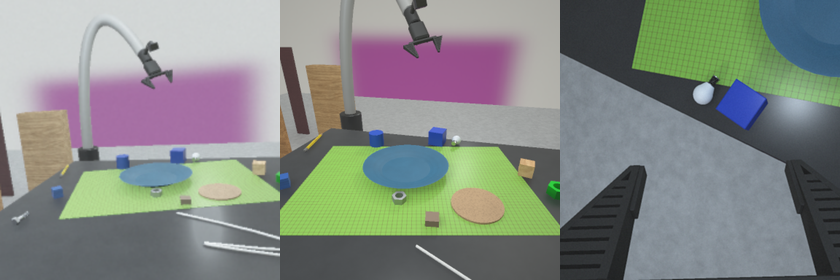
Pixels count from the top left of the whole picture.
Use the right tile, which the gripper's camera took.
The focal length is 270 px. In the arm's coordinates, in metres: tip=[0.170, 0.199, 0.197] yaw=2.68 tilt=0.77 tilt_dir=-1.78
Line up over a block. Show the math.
Block: pixel (742, 104)
Spot straight below the gripper: (759, 148)
Offset right in the image: about -0.016 m
Offset up in the image: about 0.057 m
Image right, in the arm's axes = (cos(yaw), sin(yaw)) = (cos(2.68), sin(2.68)) = (-0.895, 0.445)
Image up, in the arm's axes = (-sin(yaw), cos(yaw)) = (-0.445, -0.895)
Move = offset right * image right + offset up * image up = -0.016 * (-0.895, 0.445) + 0.057 * (-0.445, -0.895) = (-0.011, -0.058) m
Target = tip + move = (0.170, 0.199) + (-0.011, -0.058) = (0.159, 0.141) m
Distance to move = sqrt((-0.011)^2 + (-0.058)^2) = 0.059 m
Lined up before the move (within 0.02 m)? 0.059 >= 0.02, so no
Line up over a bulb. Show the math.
Bulb: pixel (705, 91)
Spot straight below the gripper: (759, 148)
Offset right in the image: about -0.067 m
Offset up in the image: about 0.082 m
Image right, in the arm's axes = (cos(yaw), sin(yaw)) = (cos(2.68), sin(2.68)) = (-0.895, 0.445)
Image up, in the arm's axes = (-sin(yaw), cos(yaw)) = (-0.445, -0.895)
Move = offset right * image right + offset up * image up = -0.067 * (-0.895, 0.445) + 0.082 * (-0.445, -0.895) = (0.023, -0.103) m
Target = tip + move = (0.170, 0.199) + (0.023, -0.103) = (0.193, 0.096) m
Distance to move = sqrt(0.023^2 + (-0.103)^2) = 0.106 m
Lined up before the move (within 0.02 m)? 0.106 >= 0.02, so no
